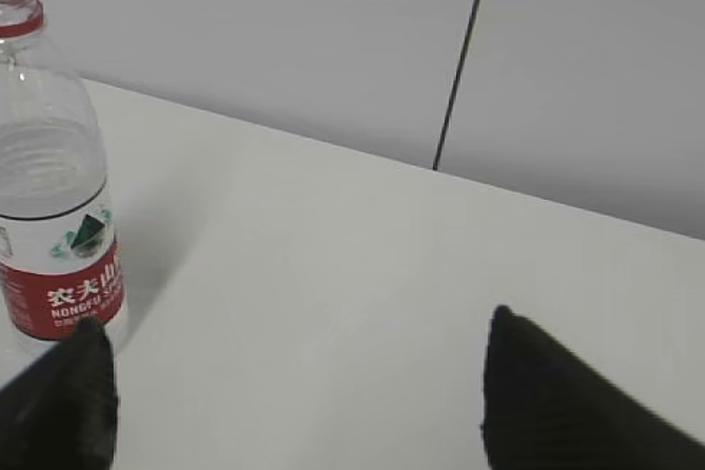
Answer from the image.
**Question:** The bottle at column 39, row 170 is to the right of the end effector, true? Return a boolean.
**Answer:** False

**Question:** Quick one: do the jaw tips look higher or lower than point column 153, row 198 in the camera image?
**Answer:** In the camera image, the jaw tips appear lower than point column 153, row 198.

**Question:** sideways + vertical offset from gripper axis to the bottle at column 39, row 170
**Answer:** The gripper should go 11.4 cm to the left and 4.0 cm down.

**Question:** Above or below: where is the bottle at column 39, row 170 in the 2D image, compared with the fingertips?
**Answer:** The bottle at column 39, row 170 appears above the fingertips in the 2D image.

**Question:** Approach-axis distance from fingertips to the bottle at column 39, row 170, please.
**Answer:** 20.3 cm from the fingertips.

